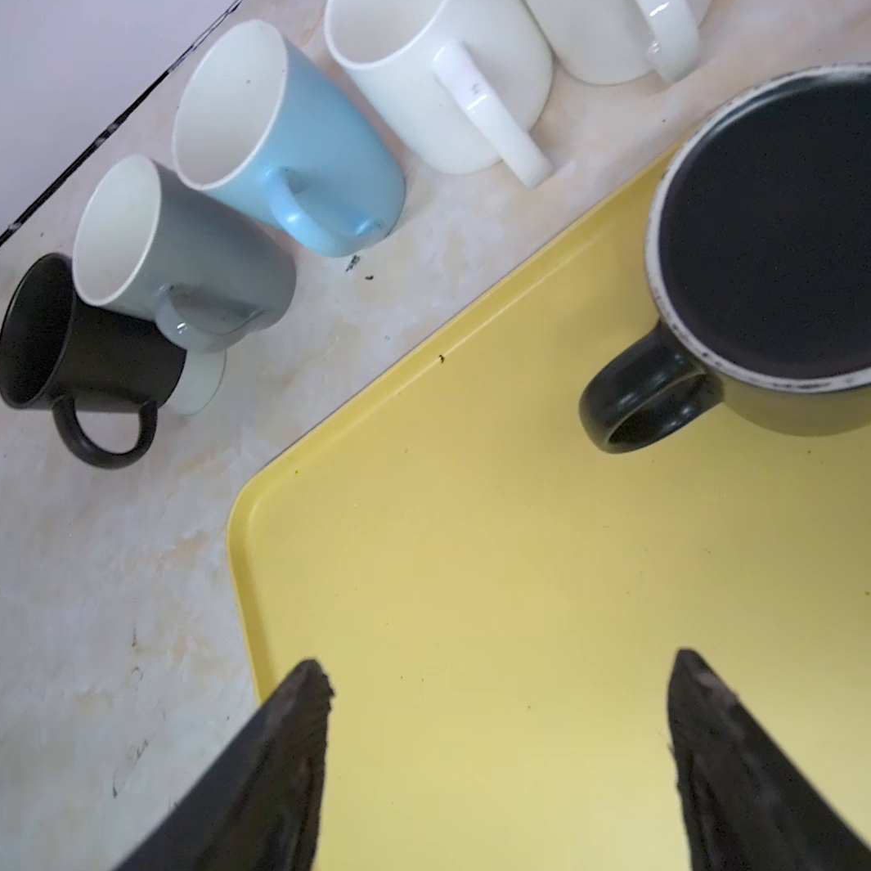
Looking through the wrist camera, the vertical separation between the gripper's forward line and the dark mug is 5 centimeters up.
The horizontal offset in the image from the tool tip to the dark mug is 8 centimeters right.
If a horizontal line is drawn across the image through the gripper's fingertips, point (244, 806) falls below it.
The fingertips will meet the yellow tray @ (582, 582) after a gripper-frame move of 4 centimeters right, 10 centimeters down and 12 centimeters forward.
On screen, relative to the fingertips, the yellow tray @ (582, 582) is higher.
